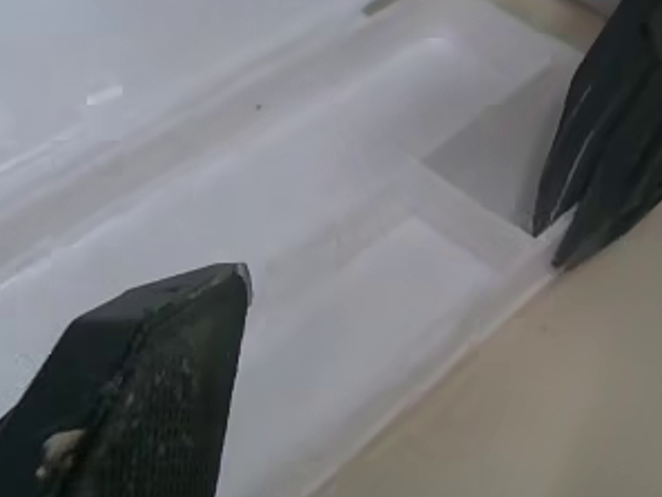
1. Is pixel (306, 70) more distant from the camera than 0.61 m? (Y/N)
N
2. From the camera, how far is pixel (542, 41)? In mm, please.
roughly 284 mm
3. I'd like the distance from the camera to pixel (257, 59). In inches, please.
roughly 10.2 in
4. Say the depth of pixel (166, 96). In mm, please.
roughly 244 mm
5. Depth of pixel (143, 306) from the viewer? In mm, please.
roughly 82 mm
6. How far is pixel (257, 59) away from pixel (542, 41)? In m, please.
roughly 0.095 m
